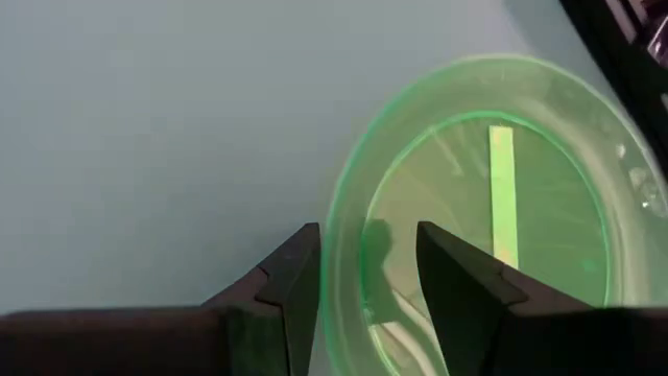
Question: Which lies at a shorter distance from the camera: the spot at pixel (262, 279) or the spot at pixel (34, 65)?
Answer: The spot at pixel (262, 279) is in front.

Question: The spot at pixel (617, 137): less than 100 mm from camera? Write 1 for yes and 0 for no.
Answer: 0

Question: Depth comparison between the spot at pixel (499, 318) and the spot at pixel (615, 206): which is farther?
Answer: That's the spot at pixel (615, 206).

